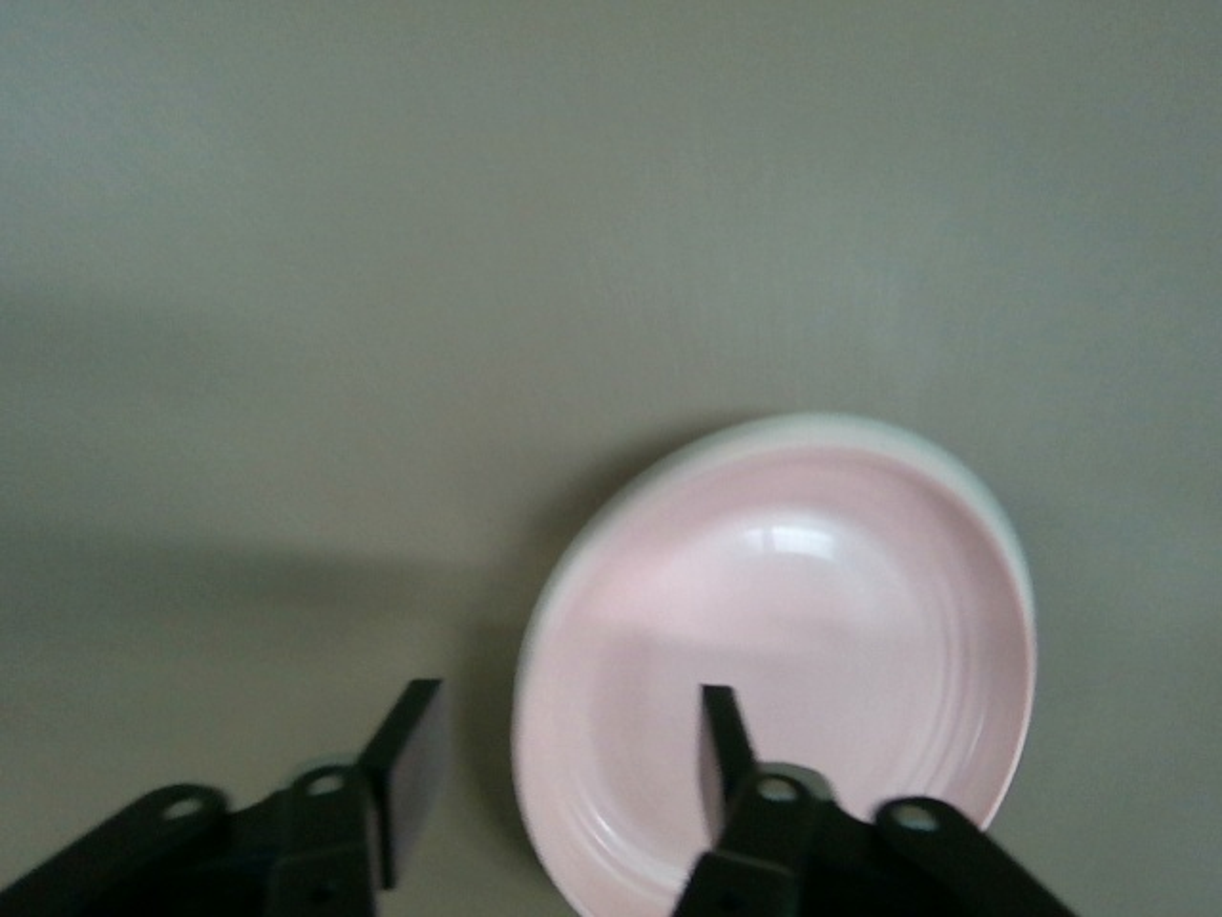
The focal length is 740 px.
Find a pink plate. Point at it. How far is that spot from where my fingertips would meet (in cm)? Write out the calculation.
Where the fingertips would meet: pixel (570, 746), depth: about 16.4 cm
Pink plate: pixel (821, 564), depth: about 25.4 cm
Ahead = object depth - fingertip depth = 25.4 - 16.4 = 9.0 cm
Right of the fingertips: about 8.1 cm
Down from the fingertips: about -2.9 cm
Straight-line distance = sqrt(ahead^2 + right^2 + down^2) = sqrt(9.0^2 + 8.1^2 + (-2.9)^2) = 12.5 cm
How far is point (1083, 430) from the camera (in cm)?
28.6
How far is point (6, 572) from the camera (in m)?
0.220
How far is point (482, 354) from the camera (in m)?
0.237
